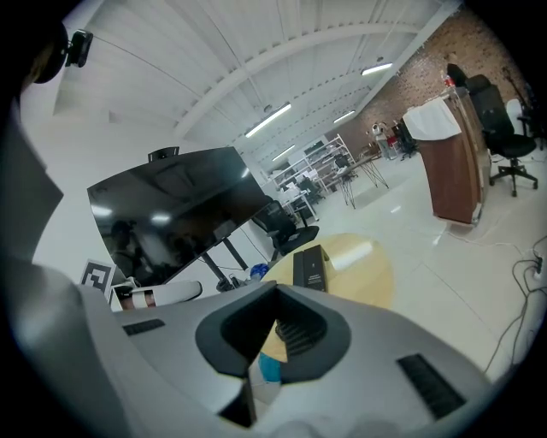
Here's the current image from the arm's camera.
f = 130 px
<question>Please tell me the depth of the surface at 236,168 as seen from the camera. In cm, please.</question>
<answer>Close to 106.2 centimetres.</answer>
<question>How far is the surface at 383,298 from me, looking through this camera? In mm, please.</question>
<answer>Roughly 208 millimetres.</answer>
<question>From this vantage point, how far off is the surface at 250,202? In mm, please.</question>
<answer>1061 millimetres or so.</answer>
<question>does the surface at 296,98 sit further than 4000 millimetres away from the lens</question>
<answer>No</answer>
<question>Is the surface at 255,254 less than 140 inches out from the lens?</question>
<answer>Yes</answer>
